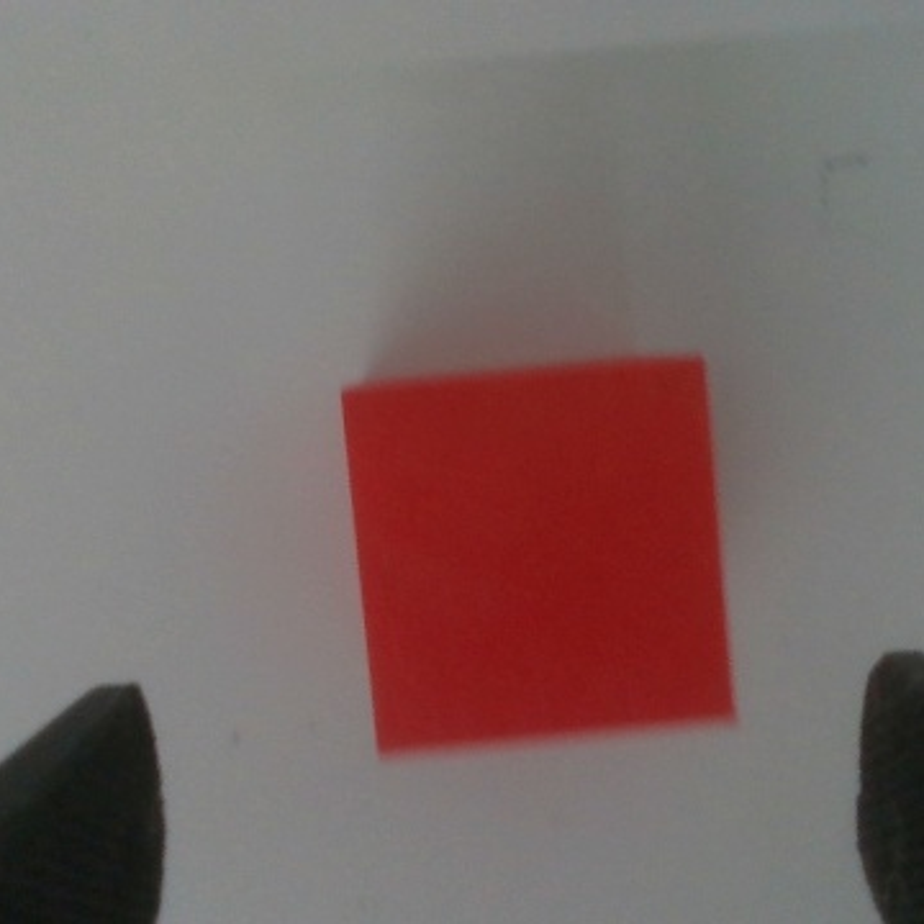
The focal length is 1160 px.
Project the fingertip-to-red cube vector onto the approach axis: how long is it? About 47 millimetres
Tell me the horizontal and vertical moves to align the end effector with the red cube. Right: 3 millimetres, up: 14 millimetres
